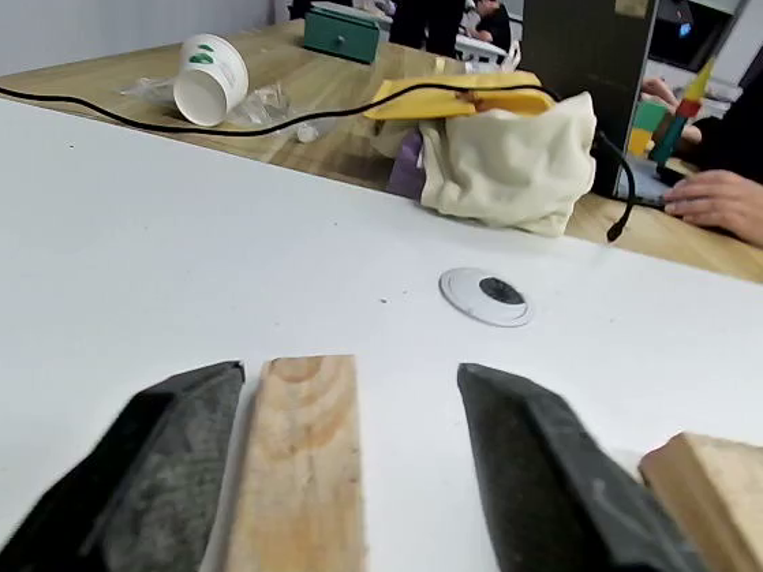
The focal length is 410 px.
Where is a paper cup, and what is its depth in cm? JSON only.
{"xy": [212, 78], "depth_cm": 39.4}
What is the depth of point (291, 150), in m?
0.416
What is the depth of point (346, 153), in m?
0.439
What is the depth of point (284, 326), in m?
0.204
